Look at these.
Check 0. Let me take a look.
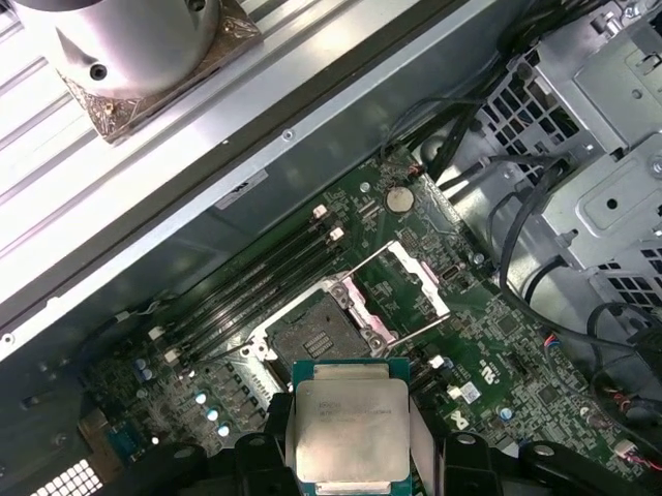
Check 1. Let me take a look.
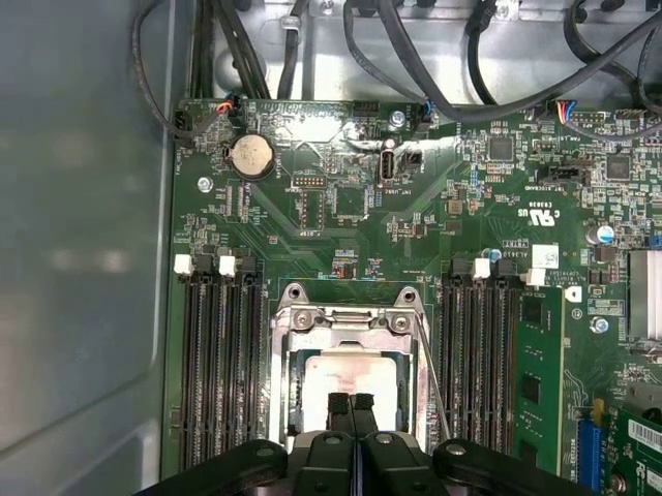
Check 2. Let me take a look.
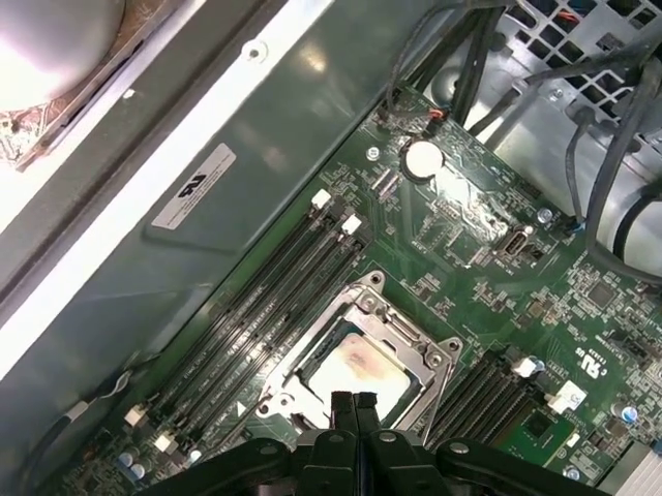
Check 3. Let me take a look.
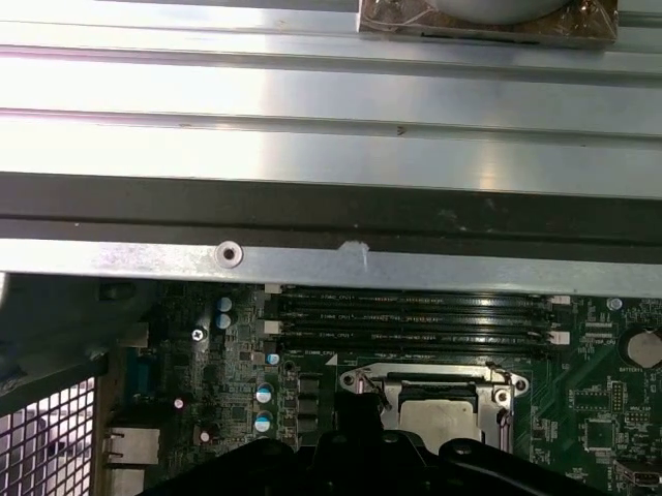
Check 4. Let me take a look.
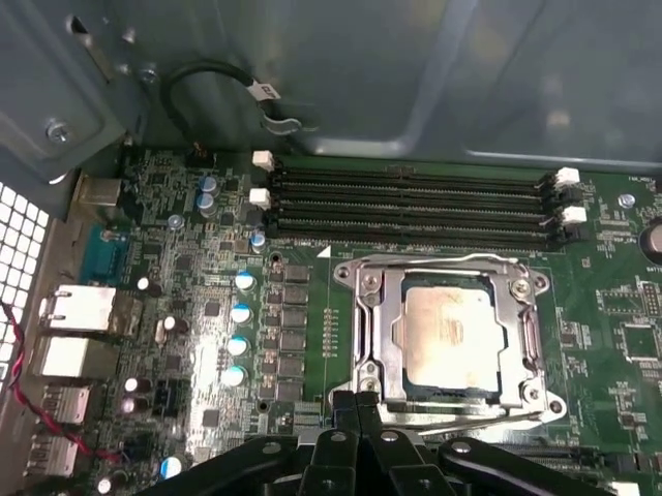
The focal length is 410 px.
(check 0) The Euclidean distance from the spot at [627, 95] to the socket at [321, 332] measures 24.2 centimeters.
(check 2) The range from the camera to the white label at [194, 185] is 11.7 centimeters.
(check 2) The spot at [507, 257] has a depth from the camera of 22.5 centimeters.
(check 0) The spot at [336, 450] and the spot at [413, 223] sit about 19.5 centimeters from each other.
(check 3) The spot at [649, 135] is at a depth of 25.6 centimeters.
